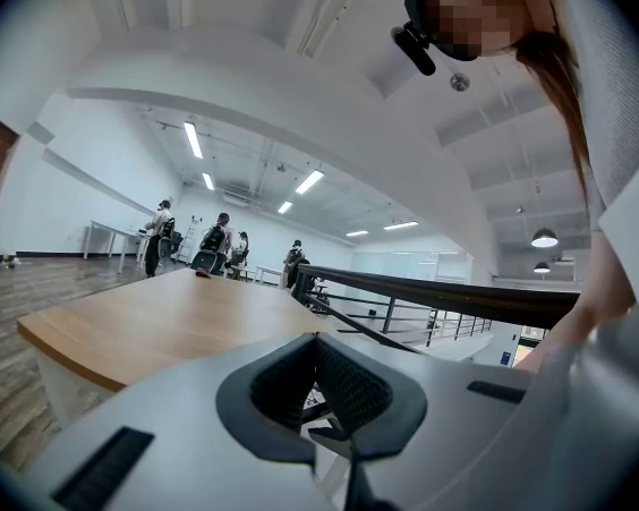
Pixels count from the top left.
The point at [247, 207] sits 568.8 centimeters from the camera.
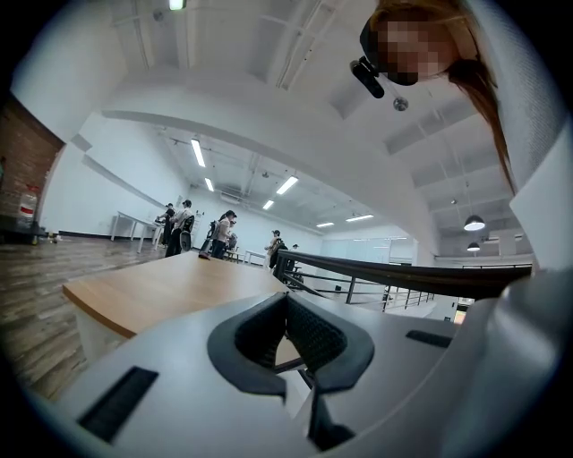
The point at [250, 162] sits 398.4 centimeters from the camera.
